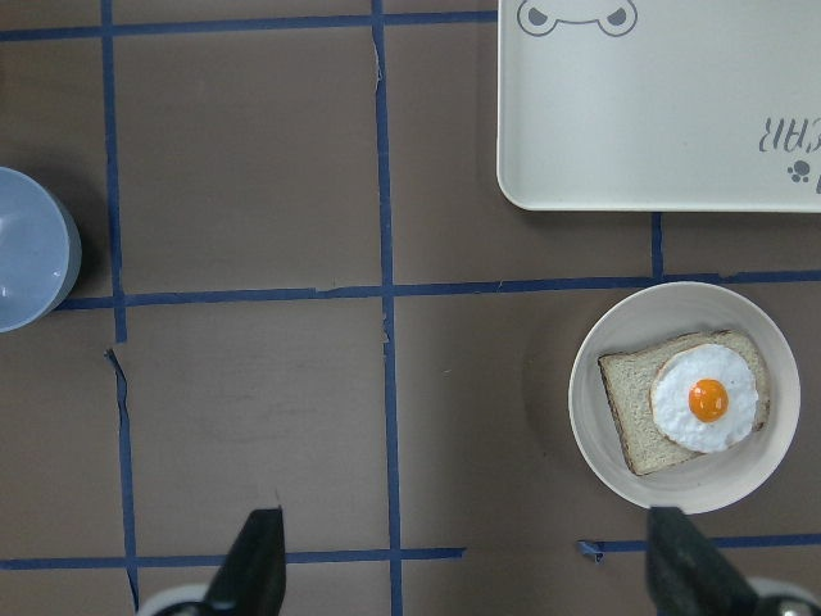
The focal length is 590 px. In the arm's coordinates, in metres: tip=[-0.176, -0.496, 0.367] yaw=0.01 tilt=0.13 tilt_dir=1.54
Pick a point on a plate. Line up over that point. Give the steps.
Plate: at (693, 496)
Where the gripper would land: (430, 380)
Offset right in the image ≈ 0.225 m
Offset up in the image ≈ -0.102 m
Image right, in the arm's axes = (cos(yaw), sin(yaw)) = (cos(0.01), sin(0.01)) = (1.000, 0.010)
Image up, in the arm's axes = (-sin(yaw), cos(yaw)) = (-0.010, 1.000)
Move = offset right · image right + offset up · image up = 0.225 · (1.000, 0.010) + (-0.102) · (-0.010, 1.000) = (0.226, -0.100) m
New position = tip + move = (-0.176, -0.496) + (0.226, -0.100) = (0.050, -0.596) m
Distance to move = √(0.226² + (-0.100)²) = 0.247 m
Lined up before the move (within 0.02 m)? 0.247 ≥ 0.02, so no
